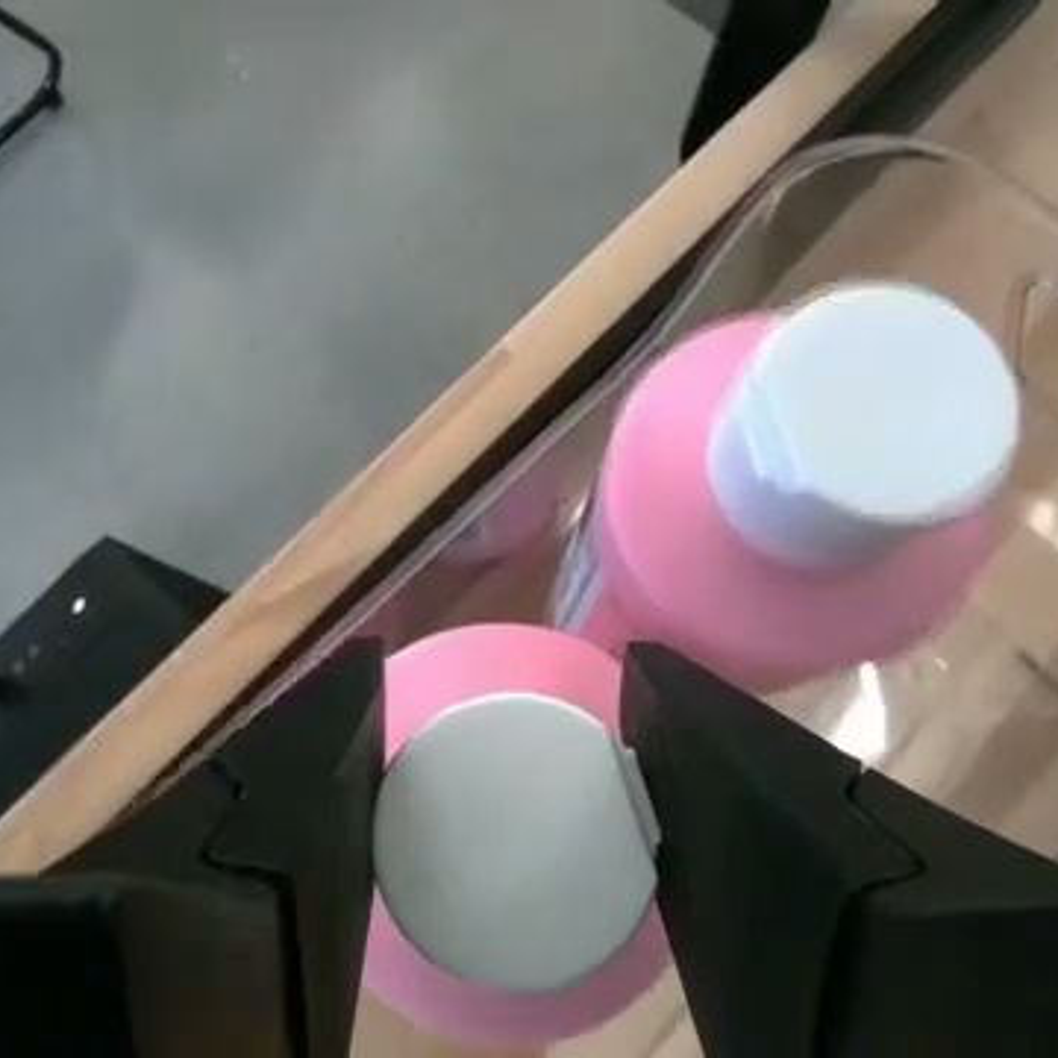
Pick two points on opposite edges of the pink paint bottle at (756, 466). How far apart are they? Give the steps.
Physical size ≈ 5.0 cm
Opposite edges: (618, 420), (991, 545)
Size in pixels = √((991 − 618)² + (545 − 420)²) = 393 px
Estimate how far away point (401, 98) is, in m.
1.29
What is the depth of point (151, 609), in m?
0.62
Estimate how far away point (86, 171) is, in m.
1.29
